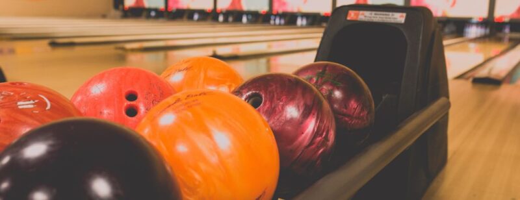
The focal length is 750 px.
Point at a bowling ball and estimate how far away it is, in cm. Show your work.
Pixel: (121, 95)
Edges: (73, 101), (171, 88)
Size in pixels = sqrt((171 - 73)^2 + (101 - 88)^2) = 99 px
Actual size: about 21.2 cm
Distance = focal length * actual size / size in pixels = 750 * 21.2 / 99 = 160.6 cm
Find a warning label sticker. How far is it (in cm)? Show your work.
Pixel: (376, 16)
Edges: (346, 15), (405, 17)
Size in pixels = sqrt((405 - 346)^2 + (17 - 15)^2) = 59 px
Actual size: about 17.4 cm
Distance = focal length * actual size / size in pixels = 750 * 17.4 / 59 = 221.2 cm
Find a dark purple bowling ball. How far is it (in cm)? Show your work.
Pixel: (293, 120)
Edges: (264, 75), (322, 168)
Size in pixels = sqrt((322 - 264)^2 + (168 - 75)^2) = 110 px
Actual size: about 22.8 cm
Distance = focal length * actual size / size in pixels = 750 * 22.8 / 110 = 155.5 cm
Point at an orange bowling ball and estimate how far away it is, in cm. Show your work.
Pixel: (202, 75)
Edges: (162, 73), (243, 79)
Size in pixels = sqrt((243 - 162)^2 + (79 - 73)^2) = 81 px
Actual size: about 19.2 cm
Distance = focal length * actual size / size in pixels = 750 * 19.2 / 81 = 177.8 cm
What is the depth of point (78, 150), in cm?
113.2
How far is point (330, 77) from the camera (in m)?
1.774
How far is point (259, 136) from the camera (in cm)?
140.4
